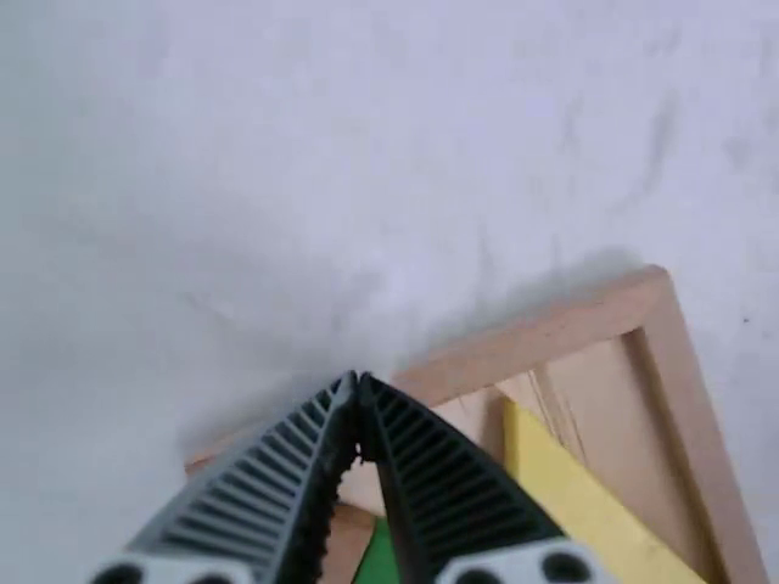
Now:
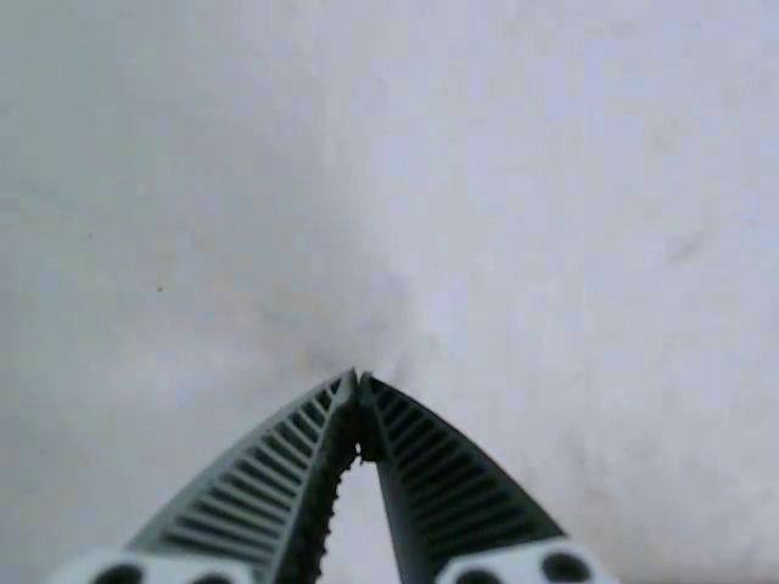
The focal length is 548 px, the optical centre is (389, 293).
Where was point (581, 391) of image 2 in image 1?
[161, 230]
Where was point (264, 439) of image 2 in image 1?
on the gripper
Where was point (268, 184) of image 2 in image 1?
out of view
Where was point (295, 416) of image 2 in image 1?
on the gripper
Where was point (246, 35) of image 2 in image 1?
out of view
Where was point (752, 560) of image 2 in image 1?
[427, 328]
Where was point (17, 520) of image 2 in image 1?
out of view
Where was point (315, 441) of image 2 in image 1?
on the gripper
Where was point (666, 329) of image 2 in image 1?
[199, 136]
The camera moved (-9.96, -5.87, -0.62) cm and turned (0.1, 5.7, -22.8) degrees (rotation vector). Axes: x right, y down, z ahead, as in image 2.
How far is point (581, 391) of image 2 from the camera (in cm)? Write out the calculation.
In image 1: (161, 230)
Lens distortion: small
Corrected for the turn = (161, 230) rotated by (-0.1, -5.7, 22.8) degrees = (141, 130)
Parallax in x = 141 - 581 = -440 px
Pixels from centre = 141 - 389 = -248 px
Depth = (focal length * move right - pixels from centre * move ahead) / parallax = (548 * (-9.96) - (-248) * (-0.62)) / (-440) = (-5458.08 - 153.76) / (-440) = -5611.84 / (-440) = 12.8 cm
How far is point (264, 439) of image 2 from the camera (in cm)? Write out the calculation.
In image 1: it moves with the camera, so can't triangulate
Depth by eye ~ 9.9 cm
